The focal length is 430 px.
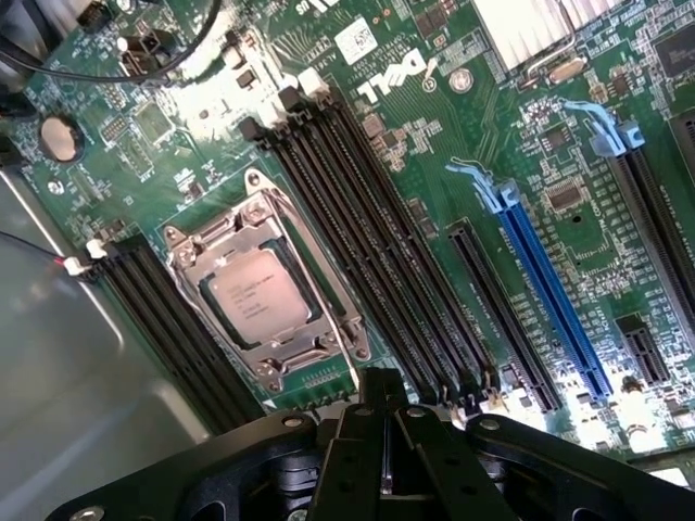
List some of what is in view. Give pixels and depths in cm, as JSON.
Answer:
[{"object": "cpu", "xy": [258, 296], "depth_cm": 20.2}, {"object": "green motherboard", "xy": [434, 152], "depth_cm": 16.6}]

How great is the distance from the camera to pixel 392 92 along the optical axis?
16.2 centimetres

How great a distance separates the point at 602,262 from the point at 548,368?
0.05m

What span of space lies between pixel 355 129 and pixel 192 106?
0.08m

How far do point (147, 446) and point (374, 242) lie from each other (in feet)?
0.55

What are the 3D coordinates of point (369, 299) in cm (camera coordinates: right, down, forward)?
(1.0, 1.5, 18.9)

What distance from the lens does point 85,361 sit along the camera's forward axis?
0.715 feet

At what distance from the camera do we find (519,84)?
0.15 metres

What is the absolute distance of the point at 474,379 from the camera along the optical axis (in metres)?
0.19

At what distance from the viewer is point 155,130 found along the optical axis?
19.6cm

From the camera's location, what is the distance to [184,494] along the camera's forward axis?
77 millimetres

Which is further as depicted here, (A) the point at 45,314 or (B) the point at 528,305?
(A) the point at 45,314

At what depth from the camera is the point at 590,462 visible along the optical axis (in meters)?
0.09

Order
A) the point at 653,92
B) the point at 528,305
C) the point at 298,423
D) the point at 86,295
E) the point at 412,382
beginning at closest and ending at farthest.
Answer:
the point at 298,423 < the point at 653,92 < the point at 528,305 < the point at 412,382 < the point at 86,295

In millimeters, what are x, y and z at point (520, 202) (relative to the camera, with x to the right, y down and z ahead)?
(63, -23, 155)

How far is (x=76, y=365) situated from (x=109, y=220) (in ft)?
0.25

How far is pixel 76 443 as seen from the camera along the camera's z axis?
20.0cm

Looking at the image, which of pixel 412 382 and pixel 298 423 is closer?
pixel 298 423
